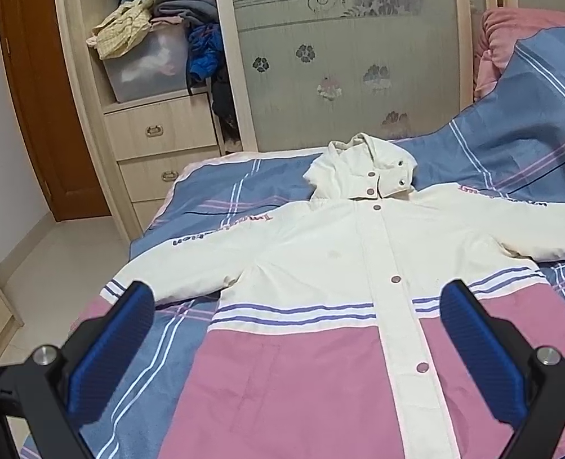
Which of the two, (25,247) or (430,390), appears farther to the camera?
(25,247)

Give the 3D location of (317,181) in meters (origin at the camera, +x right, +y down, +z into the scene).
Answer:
(0.075, -0.101, 0.729)

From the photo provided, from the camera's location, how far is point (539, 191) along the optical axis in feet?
2.068

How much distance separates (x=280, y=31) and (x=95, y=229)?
5.328 feet

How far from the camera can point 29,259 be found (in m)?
1.725

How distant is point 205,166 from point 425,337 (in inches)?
32.60

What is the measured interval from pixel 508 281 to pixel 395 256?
7.70 inches

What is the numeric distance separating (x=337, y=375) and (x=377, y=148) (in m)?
0.570

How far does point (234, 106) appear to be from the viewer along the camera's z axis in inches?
43.28

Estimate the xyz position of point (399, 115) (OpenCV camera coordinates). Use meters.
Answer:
(0.405, -0.387, 1.102)

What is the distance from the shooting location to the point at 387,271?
1.744 feet

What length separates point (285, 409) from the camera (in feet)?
1.174

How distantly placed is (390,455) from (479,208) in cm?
49.9

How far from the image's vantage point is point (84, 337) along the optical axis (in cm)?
7.7

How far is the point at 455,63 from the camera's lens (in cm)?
98.9

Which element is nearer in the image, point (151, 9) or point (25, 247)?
point (151, 9)

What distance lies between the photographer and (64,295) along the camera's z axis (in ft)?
4.705

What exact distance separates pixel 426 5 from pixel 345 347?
1.064 metres

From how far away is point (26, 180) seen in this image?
5.799 feet

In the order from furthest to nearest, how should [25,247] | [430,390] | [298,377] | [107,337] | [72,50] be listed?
[25,247] > [72,50] > [298,377] > [430,390] > [107,337]

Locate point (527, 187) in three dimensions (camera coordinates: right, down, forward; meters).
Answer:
(0.561, -0.079, 0.648)

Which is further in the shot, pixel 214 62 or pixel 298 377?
pixel 214 62

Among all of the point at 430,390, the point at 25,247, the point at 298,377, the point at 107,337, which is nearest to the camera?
the point at 107,337
